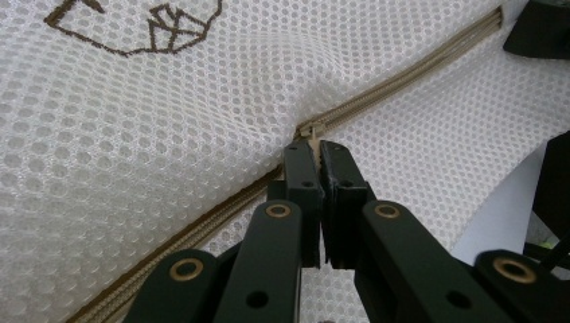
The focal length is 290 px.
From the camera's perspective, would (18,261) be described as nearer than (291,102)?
Yes

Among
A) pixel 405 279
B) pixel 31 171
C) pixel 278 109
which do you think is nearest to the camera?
pixel 405 279

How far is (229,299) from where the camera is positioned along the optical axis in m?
0.048

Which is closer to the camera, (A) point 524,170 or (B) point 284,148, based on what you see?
(B) point 284,148

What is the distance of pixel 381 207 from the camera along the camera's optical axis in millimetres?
71

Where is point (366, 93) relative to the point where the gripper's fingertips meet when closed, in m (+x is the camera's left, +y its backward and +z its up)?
(-0.023, -0.002, 0.035)

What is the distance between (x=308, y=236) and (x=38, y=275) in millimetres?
69

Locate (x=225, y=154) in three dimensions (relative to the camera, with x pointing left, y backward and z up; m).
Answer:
(0.019, -0.093, 0.002)

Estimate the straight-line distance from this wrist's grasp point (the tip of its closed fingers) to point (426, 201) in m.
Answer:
0.052

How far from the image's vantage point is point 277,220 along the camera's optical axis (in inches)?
2.67

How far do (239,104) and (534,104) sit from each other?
15.6 centimetres

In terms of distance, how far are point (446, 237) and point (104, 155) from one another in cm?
12.7

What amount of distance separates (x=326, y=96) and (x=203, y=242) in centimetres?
6.7

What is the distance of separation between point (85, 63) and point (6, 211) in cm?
4.8

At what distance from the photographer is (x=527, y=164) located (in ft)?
0.722

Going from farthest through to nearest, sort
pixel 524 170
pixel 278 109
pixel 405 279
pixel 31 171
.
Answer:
pixel 524 170, pixel 278 109, pixel 31 171, pixel 405 279

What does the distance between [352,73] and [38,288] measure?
0.381ft

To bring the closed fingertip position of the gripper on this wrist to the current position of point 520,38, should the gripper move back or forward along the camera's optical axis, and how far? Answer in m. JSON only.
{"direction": "forward", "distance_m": 0.028}

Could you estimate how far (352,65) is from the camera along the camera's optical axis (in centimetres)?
11.3

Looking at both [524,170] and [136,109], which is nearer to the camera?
[136,109]

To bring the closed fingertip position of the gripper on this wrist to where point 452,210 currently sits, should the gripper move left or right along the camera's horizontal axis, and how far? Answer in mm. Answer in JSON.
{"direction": "right", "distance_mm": 62}

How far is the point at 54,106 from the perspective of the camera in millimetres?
79

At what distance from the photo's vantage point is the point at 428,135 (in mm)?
135

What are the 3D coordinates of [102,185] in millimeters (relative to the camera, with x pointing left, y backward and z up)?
(50, -79, -6)

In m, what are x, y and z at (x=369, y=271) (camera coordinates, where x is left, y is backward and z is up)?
(-0.020, -0.069, -0.026)

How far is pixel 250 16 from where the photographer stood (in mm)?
115

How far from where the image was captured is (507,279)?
52mm
